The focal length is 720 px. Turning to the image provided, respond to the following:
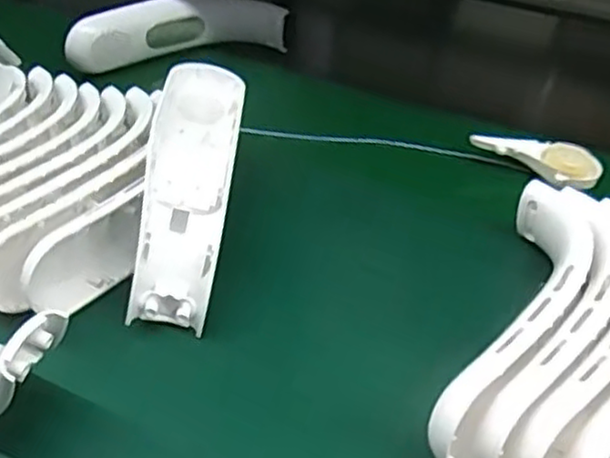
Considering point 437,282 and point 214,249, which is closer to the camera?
point 214,249

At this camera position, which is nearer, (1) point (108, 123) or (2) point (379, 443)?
(2) point (379, 443)

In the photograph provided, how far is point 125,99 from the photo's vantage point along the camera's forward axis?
51.2 centimetres

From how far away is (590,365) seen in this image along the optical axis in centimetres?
34.1

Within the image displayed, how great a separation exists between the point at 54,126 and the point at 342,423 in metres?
0.27

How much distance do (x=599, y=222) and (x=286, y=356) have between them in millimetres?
194

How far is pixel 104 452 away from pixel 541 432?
201 mm

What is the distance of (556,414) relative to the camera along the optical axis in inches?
12.70

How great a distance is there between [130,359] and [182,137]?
0.477ft

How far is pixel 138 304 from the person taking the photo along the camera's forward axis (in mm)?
390

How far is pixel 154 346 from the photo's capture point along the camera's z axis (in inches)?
15.52

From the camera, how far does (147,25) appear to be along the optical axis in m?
0.63

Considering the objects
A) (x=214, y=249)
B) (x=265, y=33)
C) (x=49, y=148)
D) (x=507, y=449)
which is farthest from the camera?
(x=265, y=33)

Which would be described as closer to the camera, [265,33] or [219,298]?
[219,298]

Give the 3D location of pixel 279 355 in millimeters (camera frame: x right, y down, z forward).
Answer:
(-14, 71, 406)

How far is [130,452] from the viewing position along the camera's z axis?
348 millimetres

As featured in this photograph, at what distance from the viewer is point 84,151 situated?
0.45 meters

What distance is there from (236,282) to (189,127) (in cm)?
10.9

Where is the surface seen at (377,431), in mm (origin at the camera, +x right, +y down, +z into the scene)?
(36, 102, 371)

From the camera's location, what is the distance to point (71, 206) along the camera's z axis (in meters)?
0.41

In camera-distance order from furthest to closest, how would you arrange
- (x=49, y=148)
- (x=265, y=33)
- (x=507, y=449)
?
(x=265, y=33) > (x=49, y=148) > (x=507, y=449)

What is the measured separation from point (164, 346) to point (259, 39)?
14.40 inches

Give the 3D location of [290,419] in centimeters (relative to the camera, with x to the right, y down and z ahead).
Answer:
(-0.7, 9.7, 37.4)
